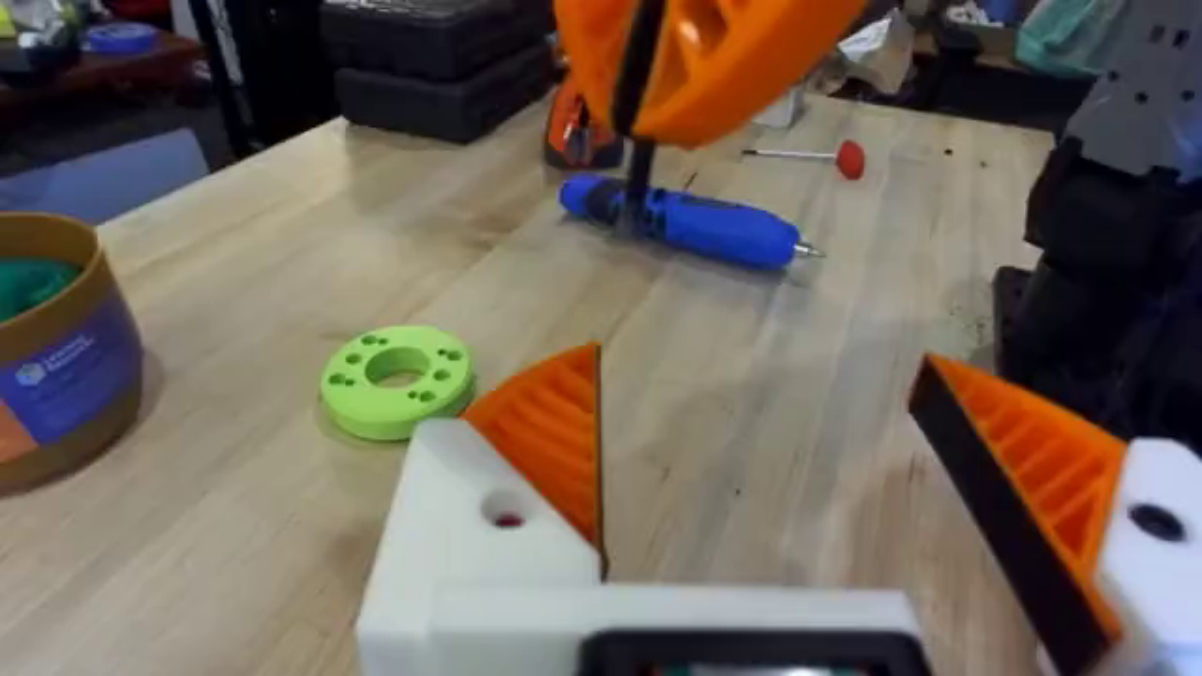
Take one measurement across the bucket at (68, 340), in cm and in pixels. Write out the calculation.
Real span: about 14.0 cm
Edge pixels: (71, 220), (71, 470)
Span in the image = 470 - 220 = 250 px
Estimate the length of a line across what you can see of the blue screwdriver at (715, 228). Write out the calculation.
Real span: about 22.7 cm
Edge pixels: (560, 189), (823, 255)
Span in the image = sqrt((823 - 560)^2 + (255 - 189)^2) = 271 px
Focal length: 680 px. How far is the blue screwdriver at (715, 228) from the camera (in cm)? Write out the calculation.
Distance = focal length * real span / span in the image = 680 * 22.7 / 271 = 57.0 cm
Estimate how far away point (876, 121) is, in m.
0.840
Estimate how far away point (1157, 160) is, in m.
0.332
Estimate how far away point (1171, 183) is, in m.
0.340
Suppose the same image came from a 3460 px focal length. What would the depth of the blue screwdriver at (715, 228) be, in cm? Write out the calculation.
Distance = focal length * real span / span in the image = 3460 * 22.7 / 271 = 289.8 cm
